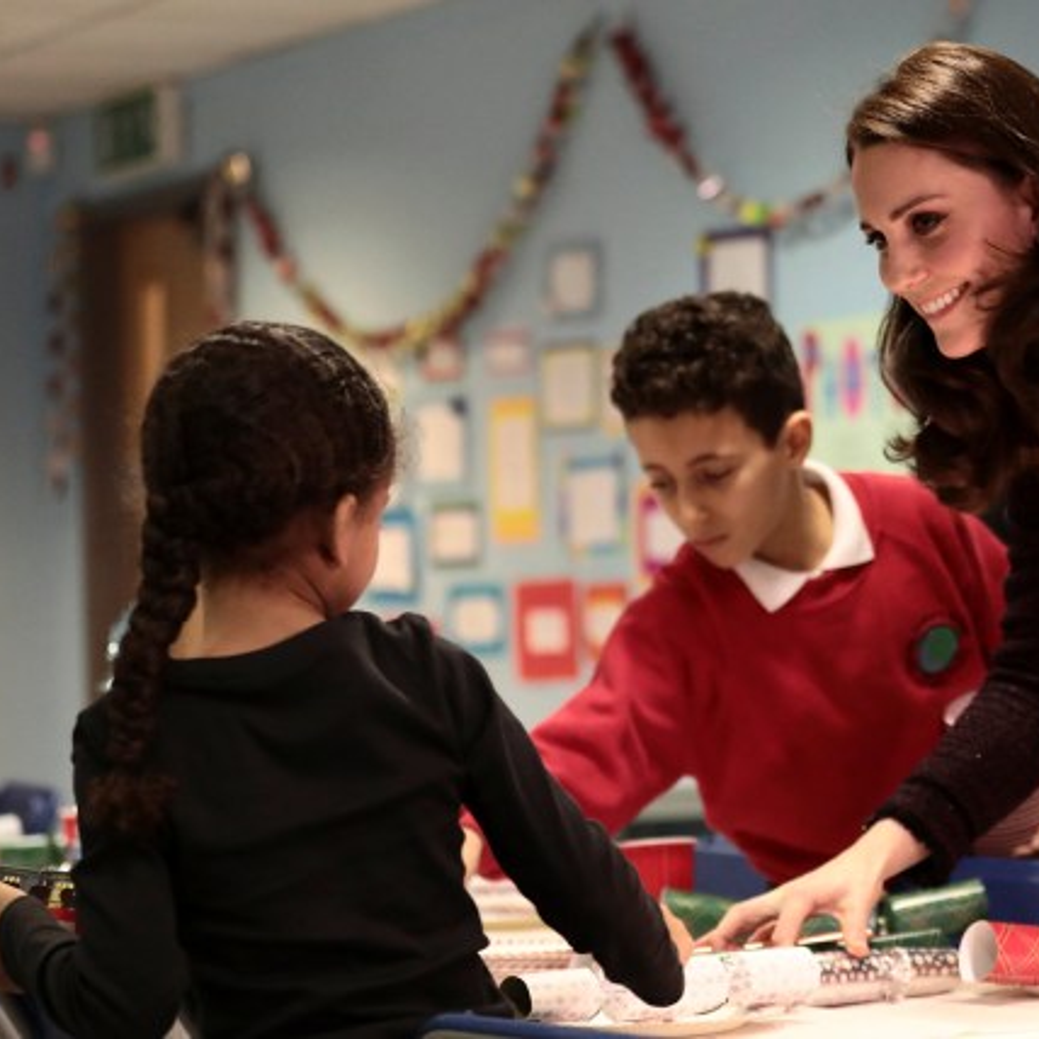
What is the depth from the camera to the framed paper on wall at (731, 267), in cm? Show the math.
Edges: (698, 262), (773, 262)
Actual size across the line of sight ≈ 18.6 cm
Apparent size = 773 - 698 = 75 px
Focal length ≈ 2440 px
Depth = focal length × actual size / apparent size = 2440 × 18.6 / 75 = 605.1 cm
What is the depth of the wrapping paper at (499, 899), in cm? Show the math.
Edges: (467, 882), (539, 922)
Actual size across the line of sight ≈ 8.7 cm
Apparent size = √((539 - 467)² + (922 - 882)²) = 82 px
Depth = focal length × actual size / apparent size = 2440 × 8.7 / 82 = 258.9 cm
